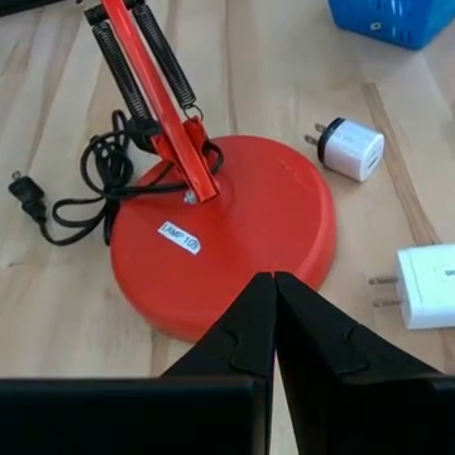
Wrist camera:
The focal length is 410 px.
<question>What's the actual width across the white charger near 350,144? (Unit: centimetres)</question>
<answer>about 4.3cm</answer>
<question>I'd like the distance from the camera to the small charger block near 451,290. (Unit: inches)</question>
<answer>about 8.0in</answer>
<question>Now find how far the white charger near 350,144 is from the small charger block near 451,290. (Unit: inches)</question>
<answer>about 4.4in</answer>
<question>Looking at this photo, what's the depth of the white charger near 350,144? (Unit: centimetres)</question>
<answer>about 26.9cm</answer>
